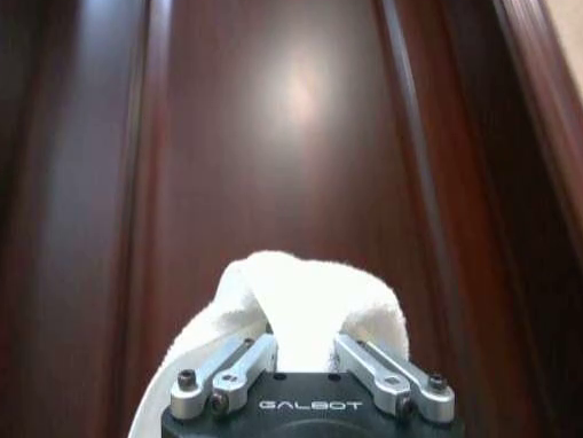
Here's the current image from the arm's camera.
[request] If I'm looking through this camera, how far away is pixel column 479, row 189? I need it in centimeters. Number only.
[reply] 58.9
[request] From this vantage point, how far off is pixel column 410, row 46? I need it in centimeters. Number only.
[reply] 65.7
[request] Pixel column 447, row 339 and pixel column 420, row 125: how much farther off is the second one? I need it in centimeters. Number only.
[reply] 11.1
